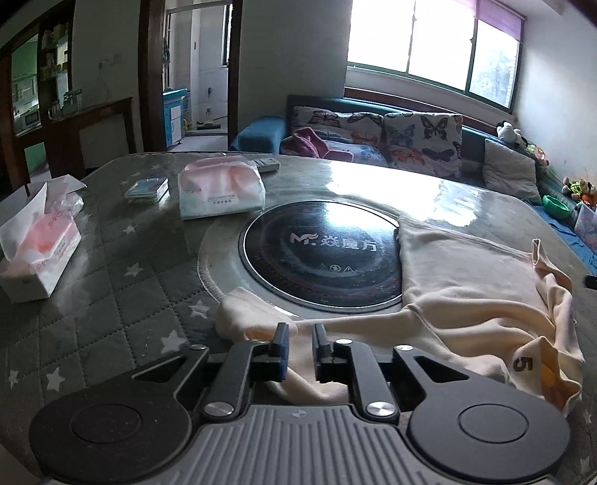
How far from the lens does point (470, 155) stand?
1.75 m

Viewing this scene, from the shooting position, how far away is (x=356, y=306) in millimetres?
276

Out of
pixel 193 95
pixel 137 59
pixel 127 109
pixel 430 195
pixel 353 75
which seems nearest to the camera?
pixel 430 195

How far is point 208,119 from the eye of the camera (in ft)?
12.40

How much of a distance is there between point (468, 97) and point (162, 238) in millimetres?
3033

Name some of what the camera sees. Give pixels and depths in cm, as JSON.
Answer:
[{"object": "round black hob", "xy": [321, 257], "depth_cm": 33.4}, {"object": "sofa", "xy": [377, 146], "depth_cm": 171.1}, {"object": "counter", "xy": [123, 295], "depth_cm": 25.3}, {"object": "cream garment", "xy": [470, 299], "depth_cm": 25.8}]

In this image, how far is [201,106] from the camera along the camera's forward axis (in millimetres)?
3655

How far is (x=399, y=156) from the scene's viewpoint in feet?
5.52

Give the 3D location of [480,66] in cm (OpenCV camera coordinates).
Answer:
(191.7, -208.6, 188.2)

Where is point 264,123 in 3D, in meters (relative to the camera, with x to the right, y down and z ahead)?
(-0.208, -0.826, 1.486)

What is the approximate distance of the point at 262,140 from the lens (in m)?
1.22

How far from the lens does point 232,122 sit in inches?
74.32

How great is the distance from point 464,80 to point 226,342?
3223 millimetres

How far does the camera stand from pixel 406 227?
0.38 meters

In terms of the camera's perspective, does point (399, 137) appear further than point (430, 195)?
Yes

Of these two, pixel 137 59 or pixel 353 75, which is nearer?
pixel 137 59

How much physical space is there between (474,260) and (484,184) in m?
1.91

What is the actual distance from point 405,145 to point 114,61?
2438 millimetres
